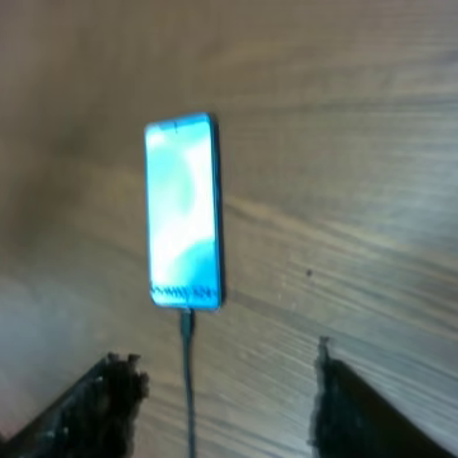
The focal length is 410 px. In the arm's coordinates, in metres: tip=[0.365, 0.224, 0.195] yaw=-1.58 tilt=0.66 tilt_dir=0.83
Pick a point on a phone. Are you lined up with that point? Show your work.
Phone: pixel (182, 186)
Where the gripper would land if lowered straight down: (391, 279)
Error right in the image ≈ -0.171 m
Error up in the image ≈ 0.068 m
Image right, in the arm's axes = (cos(yaw), sin(yaw)) = (cos(-1.58), sin(-1.58)) = (-0.009, -1.000)
Image up, in the arm's axes = (-sin(yaw), cos(yaw)) = (1.000, -0.009)
Move = error right * image right + error up * image up = -0.171 * (-0.009, -1.000) + 0.068 * (1.000, -0.009) = (0.070, 0.170) m
Goal = tip + move = (0.365, 0.224) + (0.070, 0.170) = (0.435, 0.394) m
Distance to move = sqrt(0.070^2 + 0.170^2) = 0.184 m
Lined up (within 0.02 m)? 0.184 >= 0.02, so no
